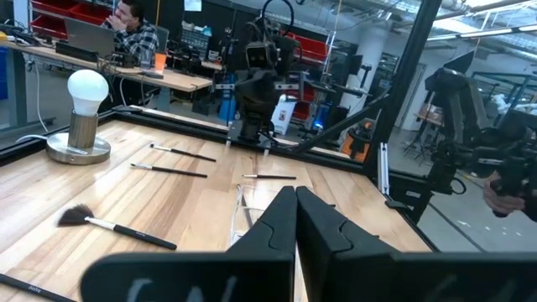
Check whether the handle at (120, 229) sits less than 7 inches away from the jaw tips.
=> Nope.
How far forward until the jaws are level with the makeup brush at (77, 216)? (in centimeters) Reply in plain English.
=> In the gripper's forward direction, the gap from the tips to the makeup brush at (77, 216) measures 20.0 centimeters.
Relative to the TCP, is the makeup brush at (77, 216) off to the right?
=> Nope.
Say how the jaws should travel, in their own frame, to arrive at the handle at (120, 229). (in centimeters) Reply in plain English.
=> Using the gripper's own axes, the move from the fingertips to the handle at (120, 229) is 20.1 centimeters to the left, 15.1 centimeters down and 19.1 centimeters forward.
